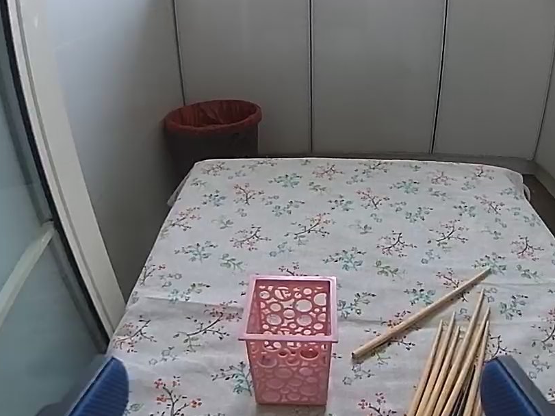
How much jaw opening does the pink basket require? (in cm) Use a full sentence.
To grasp the pink basket, the gripper must open about 7 cm.

Which is nearer to us in this shot, the wooden chopstick near (406, 324) or the pink basket? Use a full sentence.
Of the two, the wooden chopstick near (406, 324) and the pink basket, the one nearest the camera is the pink basket.

